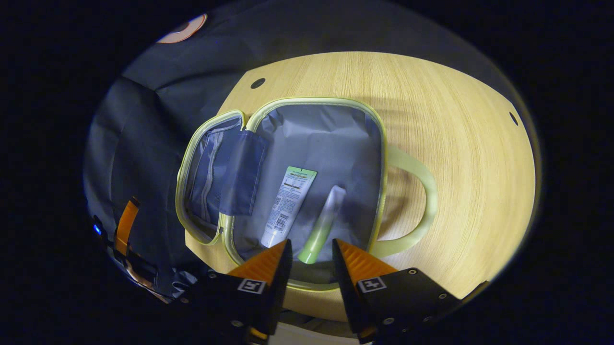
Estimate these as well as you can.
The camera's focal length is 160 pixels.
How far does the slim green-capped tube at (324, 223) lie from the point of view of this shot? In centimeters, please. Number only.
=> 20.0
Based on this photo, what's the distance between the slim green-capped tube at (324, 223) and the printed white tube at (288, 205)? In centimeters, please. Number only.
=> 6.2
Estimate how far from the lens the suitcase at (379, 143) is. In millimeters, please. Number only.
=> 170
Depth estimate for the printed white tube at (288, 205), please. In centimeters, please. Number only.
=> 22.7
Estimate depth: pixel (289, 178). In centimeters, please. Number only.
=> 24.8
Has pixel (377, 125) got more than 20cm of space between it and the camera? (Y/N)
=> N.
